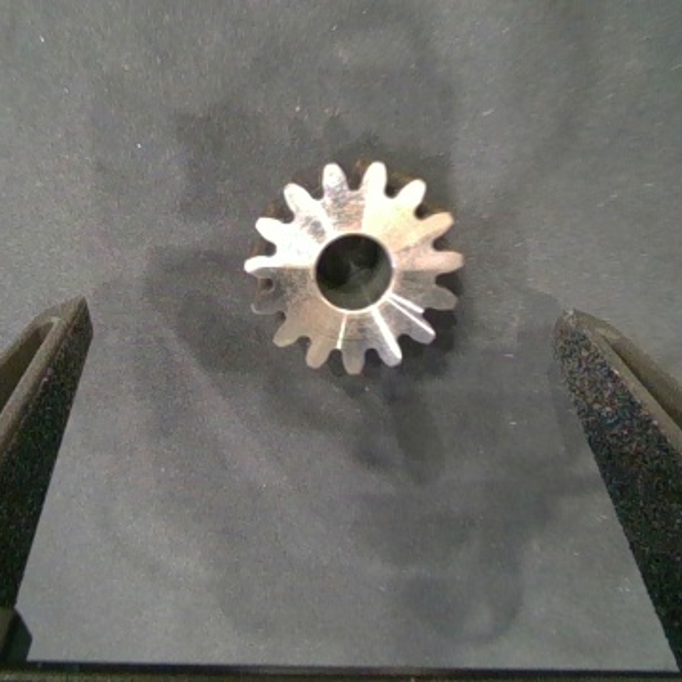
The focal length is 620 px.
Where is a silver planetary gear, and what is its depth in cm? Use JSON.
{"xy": [349, 273], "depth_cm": 14.0}
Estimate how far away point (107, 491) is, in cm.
16.4
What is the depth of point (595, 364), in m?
0.109
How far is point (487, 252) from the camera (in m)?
0.142
